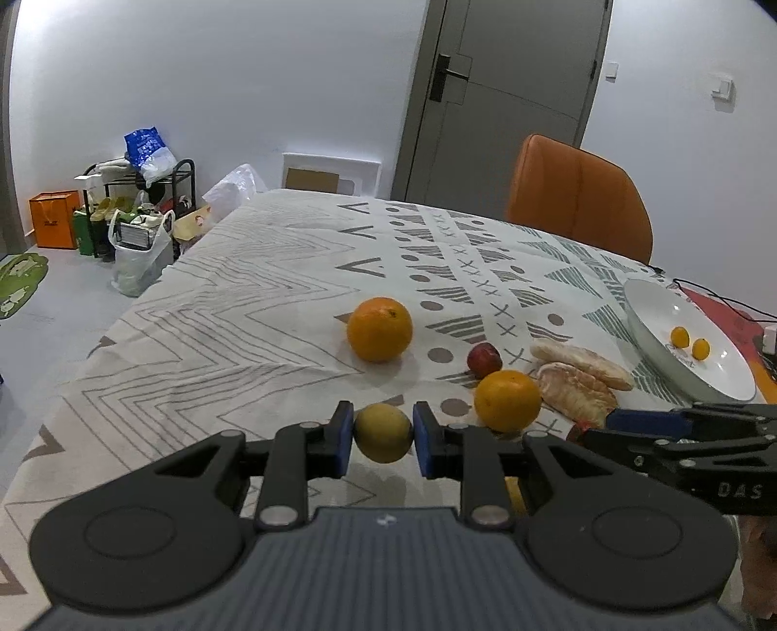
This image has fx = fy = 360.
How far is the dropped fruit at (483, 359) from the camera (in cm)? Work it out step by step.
True size ~ 2.2 cm
Endpoints: (468, 367), (498, 352)
Apparent size = sqrt((498 - 468)**2 + (367 - 352)**2) = 34 px
Depth = focal length * true size / apparent size = 360 * 2.2 / 34 = 23.3 cm
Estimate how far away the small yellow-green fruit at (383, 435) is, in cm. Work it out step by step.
True size ~ 2.3 cm
Endpoints: (383, 403), (383, 463)
Apparent size = 463 - 403 = 60 px
Depth = focal length * true size / apparent size = 360 * 2.3 / 60 = 13.8 cm
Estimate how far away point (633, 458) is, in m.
0.132
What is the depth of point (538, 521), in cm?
5.5
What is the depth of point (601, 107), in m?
1.273
